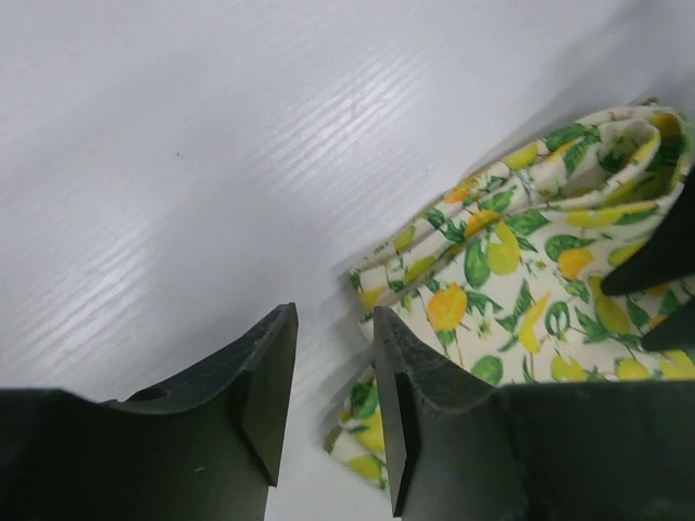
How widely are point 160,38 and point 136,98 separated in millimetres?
24

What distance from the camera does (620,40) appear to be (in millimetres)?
232

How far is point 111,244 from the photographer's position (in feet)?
0.530

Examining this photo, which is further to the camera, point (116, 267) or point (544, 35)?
point (544, 35)

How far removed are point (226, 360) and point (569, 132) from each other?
7.87 inches

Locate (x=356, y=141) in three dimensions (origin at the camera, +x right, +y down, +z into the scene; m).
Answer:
(0.003, -0.056, 0.189)

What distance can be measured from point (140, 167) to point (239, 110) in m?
0.045

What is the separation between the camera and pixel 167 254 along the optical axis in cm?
16.8

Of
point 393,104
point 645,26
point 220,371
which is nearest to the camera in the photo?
point 220,371

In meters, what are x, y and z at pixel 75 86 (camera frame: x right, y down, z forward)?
(-0.099, -0.065, 0.152)

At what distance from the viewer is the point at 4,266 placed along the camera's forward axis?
0.496ft

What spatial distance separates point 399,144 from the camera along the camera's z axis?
0.196 m

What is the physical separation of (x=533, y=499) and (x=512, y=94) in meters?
0.219

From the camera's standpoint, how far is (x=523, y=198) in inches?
8.26

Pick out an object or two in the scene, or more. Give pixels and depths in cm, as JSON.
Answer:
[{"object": "lemon skirt", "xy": [510, 282], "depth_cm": 20.6}]

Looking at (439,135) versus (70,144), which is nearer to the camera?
(70,144)

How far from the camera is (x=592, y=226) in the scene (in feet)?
0.674

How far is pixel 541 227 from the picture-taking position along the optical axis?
0.677 feet
